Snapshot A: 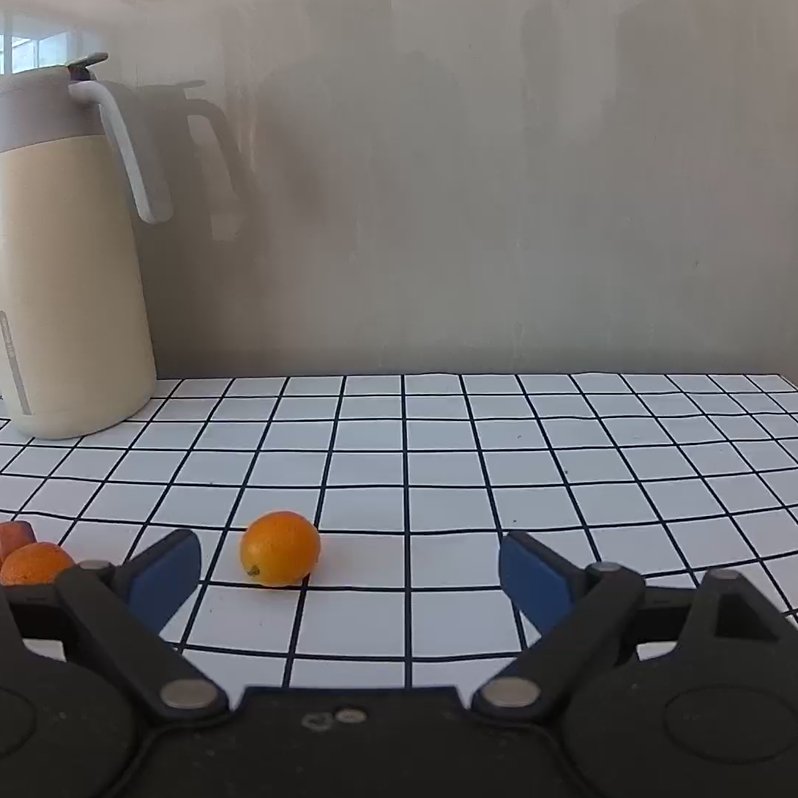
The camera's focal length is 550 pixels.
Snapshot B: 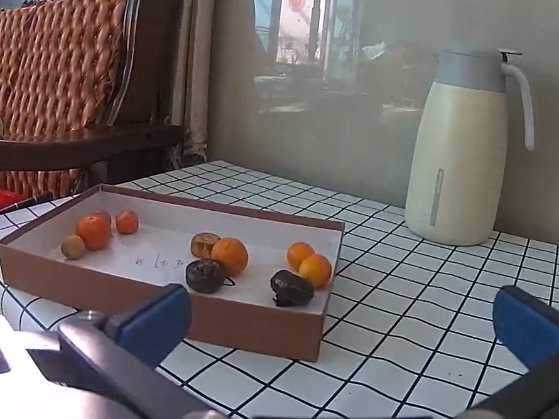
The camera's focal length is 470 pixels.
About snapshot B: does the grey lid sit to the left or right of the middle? right
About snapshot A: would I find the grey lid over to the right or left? left
